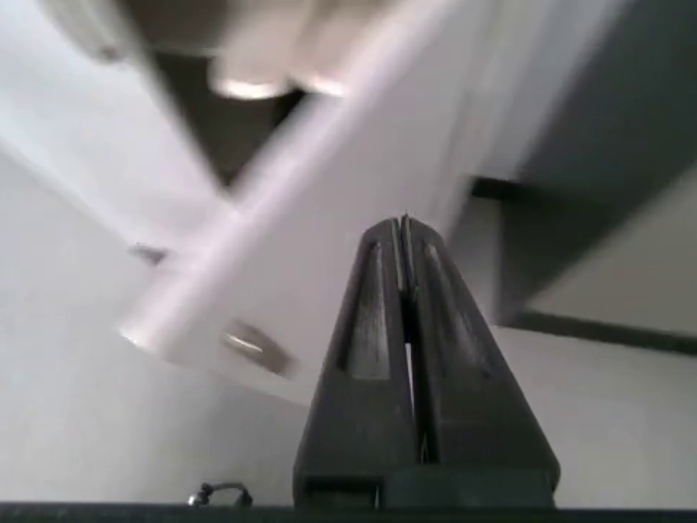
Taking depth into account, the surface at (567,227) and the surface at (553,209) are 7 cm apart.
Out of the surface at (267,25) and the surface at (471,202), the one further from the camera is the surface at (471,202).
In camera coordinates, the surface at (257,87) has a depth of 42 cm.
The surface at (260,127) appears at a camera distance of 67 cm.
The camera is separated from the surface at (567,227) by 67 cm.
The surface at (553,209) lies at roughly 72 cm from the camera.
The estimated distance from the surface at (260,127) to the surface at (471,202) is 54 cm.
